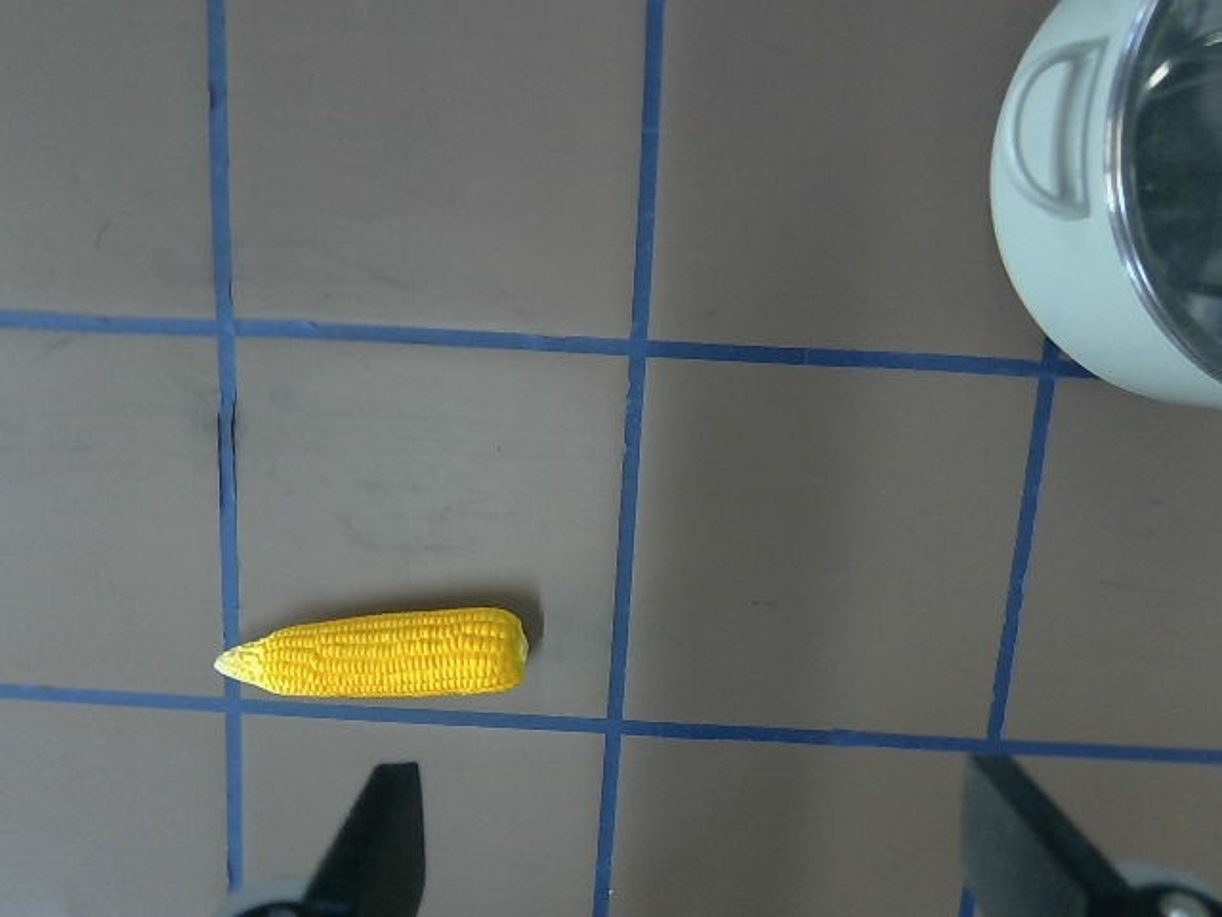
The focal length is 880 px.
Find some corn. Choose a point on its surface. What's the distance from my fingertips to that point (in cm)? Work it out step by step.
Where the fingertips would meet: pixel (684, 779), depth: about 16.0 cm
Corn: pixel (464, 650), depth: about 49.6 cm
Forward = object depth - fingertip depth = 49.6 - 16.0 = 33.6 cm
Right of the fingertips: about -9.9 cm
Down from the fingertips: about 5.0 cm
Total distance = sqrt(forward^2 + right^2 + down^2) = sqrt(33.6^2 + (-9.9)^2 + 5.0^2) = 35.4 cm
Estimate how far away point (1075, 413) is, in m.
0.517
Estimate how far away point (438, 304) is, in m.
0.508
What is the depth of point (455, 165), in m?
0.493
